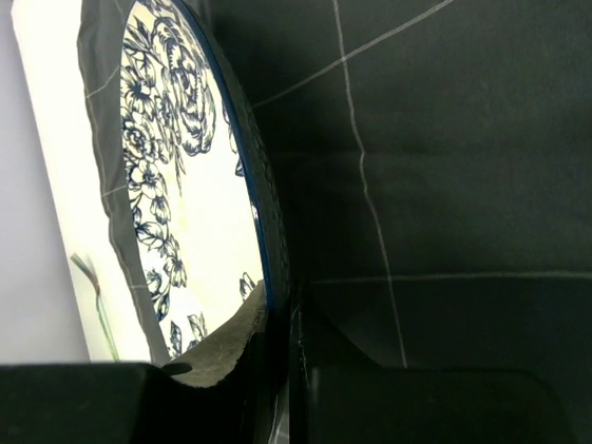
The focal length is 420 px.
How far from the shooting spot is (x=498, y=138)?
0.116m

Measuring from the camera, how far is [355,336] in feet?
0.574

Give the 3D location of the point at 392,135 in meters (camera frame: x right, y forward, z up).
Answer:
(0.033, 0.143, 0.029)

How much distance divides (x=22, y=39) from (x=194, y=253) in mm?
604

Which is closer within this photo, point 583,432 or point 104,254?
point 583,432

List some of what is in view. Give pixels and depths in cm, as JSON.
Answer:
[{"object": "plate", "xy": [171, 191], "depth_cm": 24.7}]

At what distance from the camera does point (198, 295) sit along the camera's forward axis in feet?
0.809

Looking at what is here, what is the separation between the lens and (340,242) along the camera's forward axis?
0.171m

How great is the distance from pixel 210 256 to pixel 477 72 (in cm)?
15.7

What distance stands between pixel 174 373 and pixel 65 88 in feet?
1.664

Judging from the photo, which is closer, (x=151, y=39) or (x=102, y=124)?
(x=151, y=39)

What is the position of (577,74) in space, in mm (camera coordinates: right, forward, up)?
(67, 99, 35)

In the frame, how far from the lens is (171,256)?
0.873ft

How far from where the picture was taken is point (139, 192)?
278mm

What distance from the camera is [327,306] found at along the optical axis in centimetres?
18.5

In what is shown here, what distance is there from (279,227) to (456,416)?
0.340 ft

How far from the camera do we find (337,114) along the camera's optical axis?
0.160m

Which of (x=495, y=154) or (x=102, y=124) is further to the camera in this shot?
(x=102, y=124)
